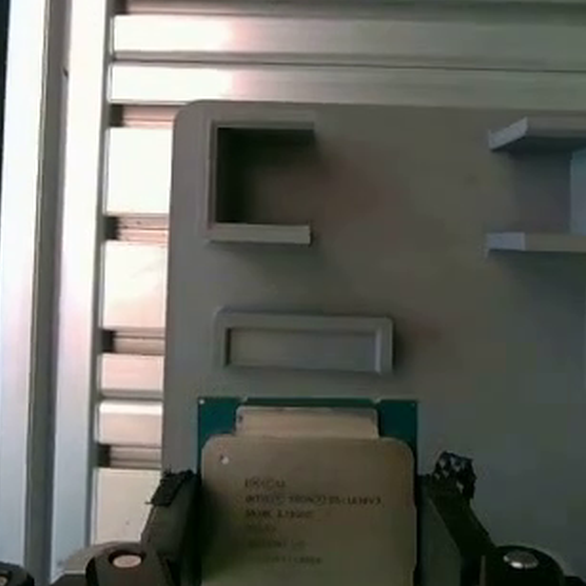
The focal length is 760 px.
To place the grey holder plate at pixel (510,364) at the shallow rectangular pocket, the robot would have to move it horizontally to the left in the image.
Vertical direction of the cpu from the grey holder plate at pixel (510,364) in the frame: down
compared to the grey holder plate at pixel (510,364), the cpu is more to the left in this shot.
